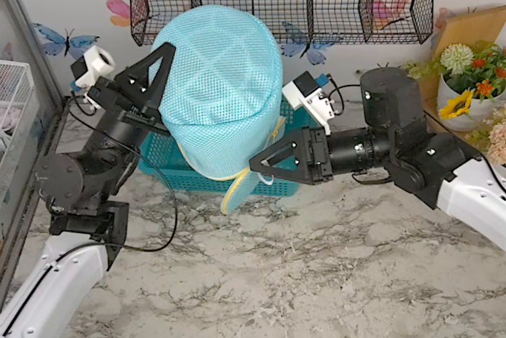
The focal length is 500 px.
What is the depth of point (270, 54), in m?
0.600
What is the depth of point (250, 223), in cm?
101.9
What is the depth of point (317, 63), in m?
1.178
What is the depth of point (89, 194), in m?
0.550
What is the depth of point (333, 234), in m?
1.002
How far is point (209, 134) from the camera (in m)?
0.572
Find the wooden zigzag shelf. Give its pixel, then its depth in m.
(483, 27), 0.999 m
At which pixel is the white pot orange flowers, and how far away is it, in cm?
(472, 79), 99.2 cm
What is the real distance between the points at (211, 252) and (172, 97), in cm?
47.1
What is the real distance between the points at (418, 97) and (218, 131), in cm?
23.8
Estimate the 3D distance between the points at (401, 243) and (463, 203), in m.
0.467
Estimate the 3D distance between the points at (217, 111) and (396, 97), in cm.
20.8
